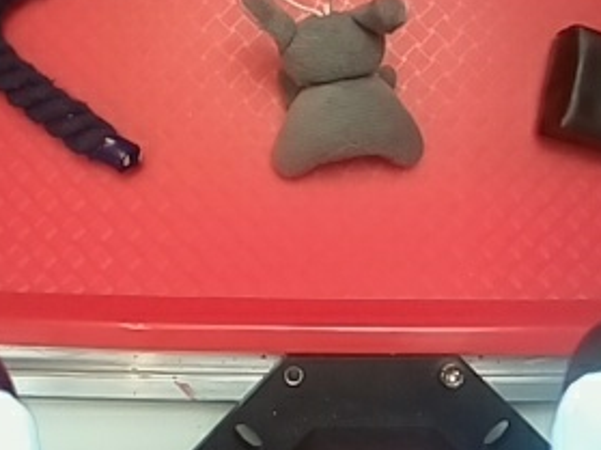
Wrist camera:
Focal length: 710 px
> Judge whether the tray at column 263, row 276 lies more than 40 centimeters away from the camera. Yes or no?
No.
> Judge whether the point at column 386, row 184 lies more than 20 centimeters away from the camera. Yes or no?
Yes.
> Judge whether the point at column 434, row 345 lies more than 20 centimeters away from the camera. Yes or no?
Yes.
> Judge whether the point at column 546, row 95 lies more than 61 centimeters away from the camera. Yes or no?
No.
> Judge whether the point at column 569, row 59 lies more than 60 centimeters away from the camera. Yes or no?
No.
